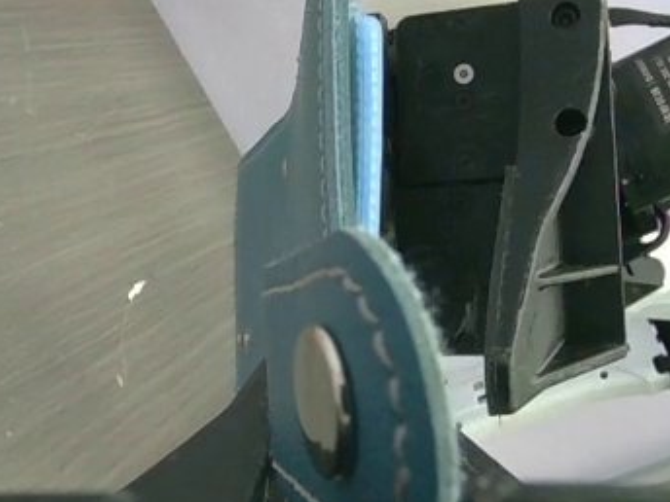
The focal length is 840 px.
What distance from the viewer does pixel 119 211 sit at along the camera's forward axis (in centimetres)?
72.1

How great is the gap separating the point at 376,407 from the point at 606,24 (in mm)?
182

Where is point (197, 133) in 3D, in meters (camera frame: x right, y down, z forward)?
(-0.144, -0.124, 0.890)

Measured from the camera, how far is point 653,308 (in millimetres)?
428

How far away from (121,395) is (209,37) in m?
0.471

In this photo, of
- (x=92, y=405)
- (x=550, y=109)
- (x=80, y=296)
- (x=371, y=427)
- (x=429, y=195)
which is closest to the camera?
(x=371, y=427)

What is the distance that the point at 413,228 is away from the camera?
0.801 feet

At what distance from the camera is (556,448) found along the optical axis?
36.45 inches

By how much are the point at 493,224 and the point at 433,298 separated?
2.7cm

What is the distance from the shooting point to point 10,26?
0.713 m

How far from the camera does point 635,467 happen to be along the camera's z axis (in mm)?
902

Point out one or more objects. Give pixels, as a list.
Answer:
- dull metal snap (320, 388)

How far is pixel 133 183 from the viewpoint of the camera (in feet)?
2.475

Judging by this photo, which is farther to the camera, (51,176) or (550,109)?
(51,176)

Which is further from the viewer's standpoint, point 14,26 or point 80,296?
point 14,26

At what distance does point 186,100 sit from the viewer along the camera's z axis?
0.900 metres

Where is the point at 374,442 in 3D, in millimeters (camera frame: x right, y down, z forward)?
(3, 16, 71)

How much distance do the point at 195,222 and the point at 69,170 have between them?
0.486ft
